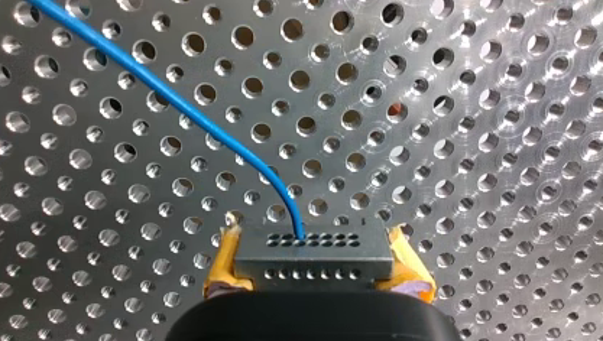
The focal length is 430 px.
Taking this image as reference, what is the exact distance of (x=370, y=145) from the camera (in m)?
0.196

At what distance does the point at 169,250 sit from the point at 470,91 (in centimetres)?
15.7

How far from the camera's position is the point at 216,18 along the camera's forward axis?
17.8 centimetres

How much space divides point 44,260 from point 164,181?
0.074m

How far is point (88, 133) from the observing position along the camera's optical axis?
0.190m

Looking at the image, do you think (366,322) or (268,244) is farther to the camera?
(268,244)

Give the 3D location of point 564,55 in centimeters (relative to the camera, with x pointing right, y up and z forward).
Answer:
(11.1, 4.9, 18.6)

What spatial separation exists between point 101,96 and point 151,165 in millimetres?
35

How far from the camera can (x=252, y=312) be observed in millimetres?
79

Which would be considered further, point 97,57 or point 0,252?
point 0,252

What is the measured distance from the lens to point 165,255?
213mm

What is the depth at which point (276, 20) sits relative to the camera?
0.176m

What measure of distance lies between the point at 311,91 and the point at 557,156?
0.390ft

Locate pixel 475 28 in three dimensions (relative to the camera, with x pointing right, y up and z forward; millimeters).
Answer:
(71, 58, 180)

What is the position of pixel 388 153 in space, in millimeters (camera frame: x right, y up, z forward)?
(40, 8, 198)

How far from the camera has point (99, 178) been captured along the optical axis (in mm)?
197

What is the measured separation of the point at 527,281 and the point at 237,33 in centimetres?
19.2

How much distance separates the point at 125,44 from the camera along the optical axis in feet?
0.580

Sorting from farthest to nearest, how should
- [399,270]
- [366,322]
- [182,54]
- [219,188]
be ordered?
1. [219,188]
2. [182,54]
3. [399,270]
4. [366,322]

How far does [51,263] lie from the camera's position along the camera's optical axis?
0.214m

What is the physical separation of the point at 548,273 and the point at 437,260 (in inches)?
2.36

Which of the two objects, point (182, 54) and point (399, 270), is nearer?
point (399, 270)

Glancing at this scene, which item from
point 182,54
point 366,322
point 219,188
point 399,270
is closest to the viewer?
point 366,322
